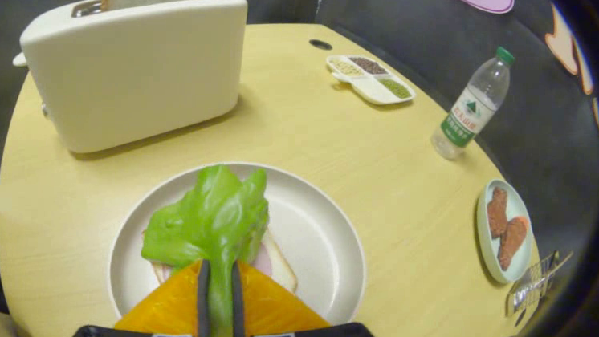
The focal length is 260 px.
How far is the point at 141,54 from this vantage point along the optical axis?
16.3 cm

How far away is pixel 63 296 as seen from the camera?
0.413 ft

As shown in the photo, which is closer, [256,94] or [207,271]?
[207,271]

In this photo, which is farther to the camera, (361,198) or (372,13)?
(372,13)

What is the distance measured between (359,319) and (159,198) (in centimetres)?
22.3

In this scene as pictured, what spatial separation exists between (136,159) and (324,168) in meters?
0.211

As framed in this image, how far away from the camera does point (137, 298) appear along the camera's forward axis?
0.478 ft

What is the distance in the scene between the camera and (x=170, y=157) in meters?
0.251

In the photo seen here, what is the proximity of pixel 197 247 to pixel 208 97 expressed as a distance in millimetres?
184

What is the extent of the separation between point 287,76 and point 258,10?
1.443 ft

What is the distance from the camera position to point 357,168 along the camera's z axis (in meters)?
0.321

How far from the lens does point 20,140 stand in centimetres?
18.8

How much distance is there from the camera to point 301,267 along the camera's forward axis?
213 mm

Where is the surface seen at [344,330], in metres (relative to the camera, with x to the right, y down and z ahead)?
(0.020, 0.061, 0.072)

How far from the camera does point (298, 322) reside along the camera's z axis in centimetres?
8.5

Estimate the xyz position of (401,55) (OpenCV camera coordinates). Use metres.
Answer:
(0.307, -0.343, 0.632)

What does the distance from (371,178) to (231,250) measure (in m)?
0.227

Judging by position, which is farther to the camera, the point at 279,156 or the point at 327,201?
the point at 279,156

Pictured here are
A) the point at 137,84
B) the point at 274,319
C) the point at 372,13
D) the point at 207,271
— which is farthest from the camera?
the point at 372,13

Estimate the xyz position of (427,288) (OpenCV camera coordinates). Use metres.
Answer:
(0.155, 0.148, 0.241)

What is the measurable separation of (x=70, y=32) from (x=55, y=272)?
0.754ft

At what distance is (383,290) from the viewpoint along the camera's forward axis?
0.753 feet

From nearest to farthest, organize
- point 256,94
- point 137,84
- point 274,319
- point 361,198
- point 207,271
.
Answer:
point 274,319 → point 207,271 → point 137,84 → point 361,198 → point 256,94
